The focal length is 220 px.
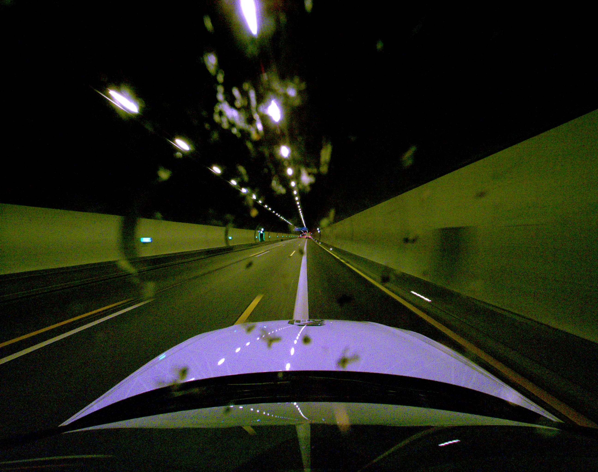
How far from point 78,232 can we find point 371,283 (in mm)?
15963

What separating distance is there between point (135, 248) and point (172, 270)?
9.40 m

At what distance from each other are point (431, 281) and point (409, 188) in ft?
11.0

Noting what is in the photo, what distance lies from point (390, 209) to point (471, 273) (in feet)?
18.0

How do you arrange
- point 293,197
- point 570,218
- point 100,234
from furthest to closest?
point 293,197, point 100,234, point 570,218

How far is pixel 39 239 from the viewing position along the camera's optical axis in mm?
10838

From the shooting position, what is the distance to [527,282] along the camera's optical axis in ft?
12.6

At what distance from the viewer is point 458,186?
5.59 meters

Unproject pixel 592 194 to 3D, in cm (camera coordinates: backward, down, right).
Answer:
(-305, -54, 394)

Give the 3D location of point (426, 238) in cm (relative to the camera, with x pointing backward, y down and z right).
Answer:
(-725, 12, 400)

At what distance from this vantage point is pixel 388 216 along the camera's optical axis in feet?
34.6

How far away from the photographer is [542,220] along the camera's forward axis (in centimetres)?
371

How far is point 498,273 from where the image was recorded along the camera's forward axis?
4443 millimetres

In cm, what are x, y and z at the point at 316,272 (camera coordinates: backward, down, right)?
(-935, 155, 54)

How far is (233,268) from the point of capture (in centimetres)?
1043

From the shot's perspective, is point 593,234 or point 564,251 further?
point 564,251

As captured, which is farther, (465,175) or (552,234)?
(465,175)

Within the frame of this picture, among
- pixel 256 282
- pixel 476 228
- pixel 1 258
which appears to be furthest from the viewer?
pixel 1 258

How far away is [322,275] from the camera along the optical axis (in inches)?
335

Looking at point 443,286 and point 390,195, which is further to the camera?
point 390,195

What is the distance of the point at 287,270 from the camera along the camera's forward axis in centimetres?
968

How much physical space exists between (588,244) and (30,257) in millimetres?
18160

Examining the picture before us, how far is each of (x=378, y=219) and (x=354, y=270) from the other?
12.5 ft
